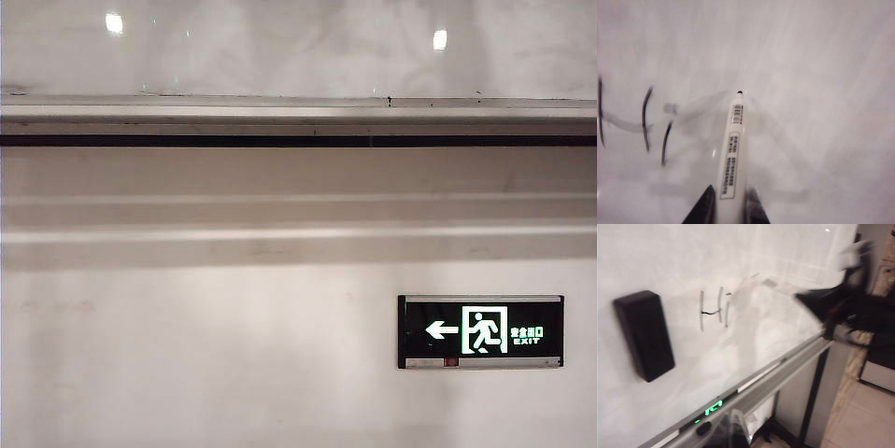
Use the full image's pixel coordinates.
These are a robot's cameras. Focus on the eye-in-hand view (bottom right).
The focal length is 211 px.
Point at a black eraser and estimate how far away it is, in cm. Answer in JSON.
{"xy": [643, 333], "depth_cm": 27.6}
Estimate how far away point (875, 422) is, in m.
1.960
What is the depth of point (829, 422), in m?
1.461
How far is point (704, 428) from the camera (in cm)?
46.3
